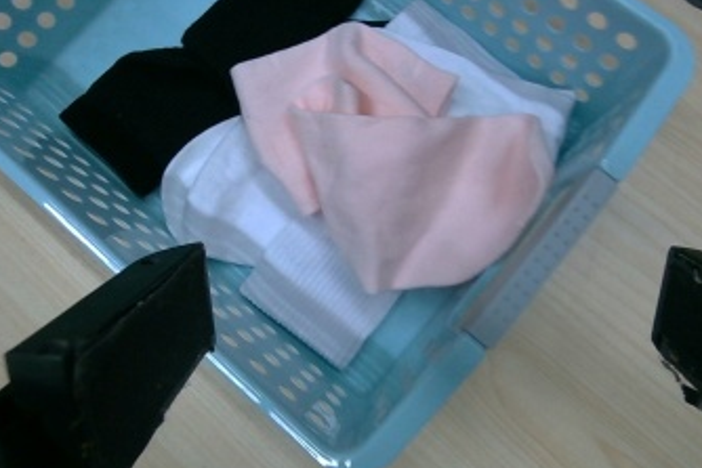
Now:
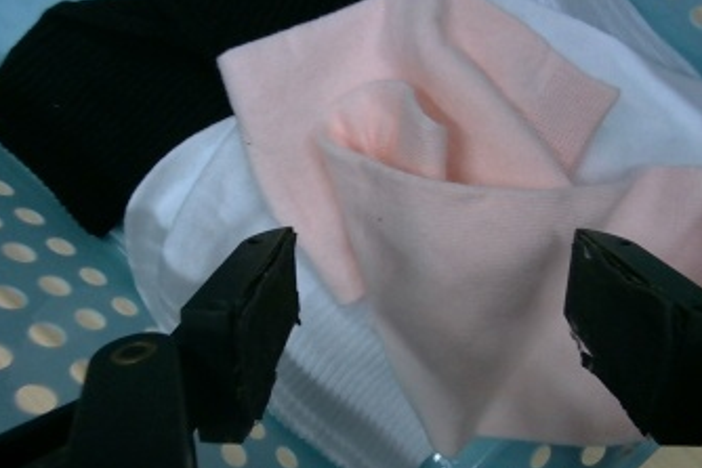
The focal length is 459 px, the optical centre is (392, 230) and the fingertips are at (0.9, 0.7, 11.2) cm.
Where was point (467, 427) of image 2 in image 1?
[386, 280]
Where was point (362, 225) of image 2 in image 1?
[316, 155]
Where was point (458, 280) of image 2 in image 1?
[369, 168]
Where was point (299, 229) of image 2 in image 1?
[278, 168]
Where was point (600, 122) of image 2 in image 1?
[450, 94]
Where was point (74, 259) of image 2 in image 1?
[128, 202]
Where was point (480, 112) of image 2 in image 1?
[379, 88]
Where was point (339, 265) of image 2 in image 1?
[303, 189]
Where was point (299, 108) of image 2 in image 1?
[277, 96]
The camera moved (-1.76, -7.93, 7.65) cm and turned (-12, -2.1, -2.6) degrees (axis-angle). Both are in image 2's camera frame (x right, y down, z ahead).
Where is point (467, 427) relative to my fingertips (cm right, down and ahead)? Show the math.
In image 1: (386, 280)
Lens distortion: small
Corrected for the turn = (386, 280) rotated by (12, 2.1, 2.6) degrees = (403, 184)
Parallax in y = 184 − 427 = -243 px
Pixels from centre = 184 − 230 = -46 px
Depth = (focal length × move down − pixels from centre × move ahead) ÷ parallax = (459 × (-7.93) − (-46) × 7.65) ÷ (-243) = (-3639.87 − (-351.9)) ÷ (-243) = -3287.97 ÷ (-243) = 13.5 cm
Right of the camera = (x − centre x) × depth ÷ focal length = (467 − 392) × 13.5 ÷ 459 = 2.2 cm
Down from the camera = (y − centre y) × depth ÷ focal length = (427 − 230) × 13.5 ÷ 459 = 5.8 cm
From the fingertips = (right, down, depth) − fingertips = (2.2, 5.8, 13.5) − (0.9, 0.7, 11.2) = (1.3, 5.1, 2.3) cm
If I closed now, would that point be between the fingertips? no
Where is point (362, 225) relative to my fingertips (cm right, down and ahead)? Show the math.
In image 1: (316, 155)
Lens distortion: small
Corrected for the turn = (316, 155) rotated by (12, 2.1, 2.6) degrees = (335, 49)
Parallax in y = 49 − 225 = -176 px
Pixels from centre = 49 − 230 = -181 px
Depth = (focal length × move down − pixels from centre × move ahead) ÷ parallax = (459 × (-7.93) − (-181) × 7.65) ÷ (-176) = (-3639.87 − (-1384.65)) ÷ (-176) = -2255.22 ÷ (-176) = 12.8 cm
Right of the camera = (x − centre x) × depth ÷ focal length = (362 − 392) × 12.8 ÷ 459 = -0.8 cm
Down from the camera = (y − centre y) × depth ÷ focal length = (225 − 230) × 12.8 ÷ 459 = -0.1 cm
From the fingertips = (right, down, depth) − fingertips = (-0.8, -0.1, 12.8) − (0.9, 0.7, 11.2) = (-1.7, -0.8, 1.6) cm
If I closed now, would that point be between the fingertips? no
